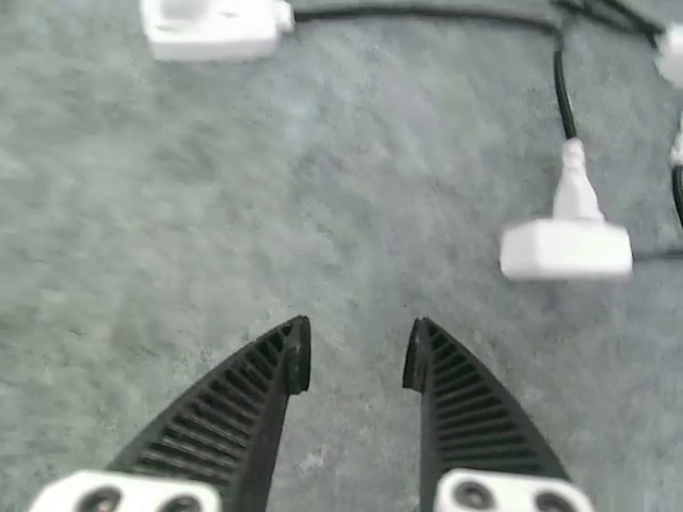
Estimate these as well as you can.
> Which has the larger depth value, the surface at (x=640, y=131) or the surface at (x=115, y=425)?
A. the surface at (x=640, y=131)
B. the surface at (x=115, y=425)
A
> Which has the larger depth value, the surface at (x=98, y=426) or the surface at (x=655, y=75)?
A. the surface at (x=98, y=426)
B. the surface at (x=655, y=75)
B
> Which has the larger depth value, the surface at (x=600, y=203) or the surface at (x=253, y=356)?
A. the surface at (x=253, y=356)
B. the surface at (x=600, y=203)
B
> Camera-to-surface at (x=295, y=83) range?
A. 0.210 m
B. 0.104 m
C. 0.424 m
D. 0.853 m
A
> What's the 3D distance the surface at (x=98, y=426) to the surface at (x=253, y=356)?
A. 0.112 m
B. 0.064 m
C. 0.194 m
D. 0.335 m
A
